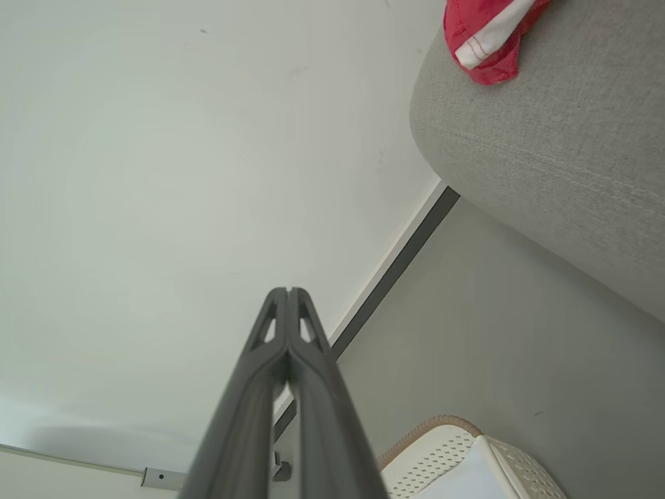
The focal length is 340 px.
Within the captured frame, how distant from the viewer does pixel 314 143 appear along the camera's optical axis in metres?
0.662

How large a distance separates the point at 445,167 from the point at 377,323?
1.773 feet

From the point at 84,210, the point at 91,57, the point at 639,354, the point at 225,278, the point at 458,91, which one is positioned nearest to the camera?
the point at 458,91

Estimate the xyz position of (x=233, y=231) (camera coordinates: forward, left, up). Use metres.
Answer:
(0.705, 0.209, 0.038)

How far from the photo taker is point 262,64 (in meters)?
0.583

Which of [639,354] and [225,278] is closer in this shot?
[639,354]

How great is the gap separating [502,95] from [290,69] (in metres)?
0.424

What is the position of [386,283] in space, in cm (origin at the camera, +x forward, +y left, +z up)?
(85.2, -13.2, -8.5)

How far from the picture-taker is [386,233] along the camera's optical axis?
0.792m

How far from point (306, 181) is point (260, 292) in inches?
11.12

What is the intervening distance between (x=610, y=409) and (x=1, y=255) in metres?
1.046

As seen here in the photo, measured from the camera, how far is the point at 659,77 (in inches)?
6.97

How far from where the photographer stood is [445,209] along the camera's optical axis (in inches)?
31.07

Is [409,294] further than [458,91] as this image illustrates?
Yes

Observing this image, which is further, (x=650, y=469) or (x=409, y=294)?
(x=409, y=294)

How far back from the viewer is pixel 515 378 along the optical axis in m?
0.525

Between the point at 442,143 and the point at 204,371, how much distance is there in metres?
0.805

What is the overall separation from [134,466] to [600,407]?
1.244 m

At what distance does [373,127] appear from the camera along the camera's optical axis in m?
0.676

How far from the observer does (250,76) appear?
58.6 cm

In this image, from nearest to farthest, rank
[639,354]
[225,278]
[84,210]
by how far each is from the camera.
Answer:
[639,354]
[84,210]
[225,278]

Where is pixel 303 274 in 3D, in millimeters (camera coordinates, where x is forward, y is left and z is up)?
(793, 68, -59)

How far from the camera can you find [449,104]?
342mm
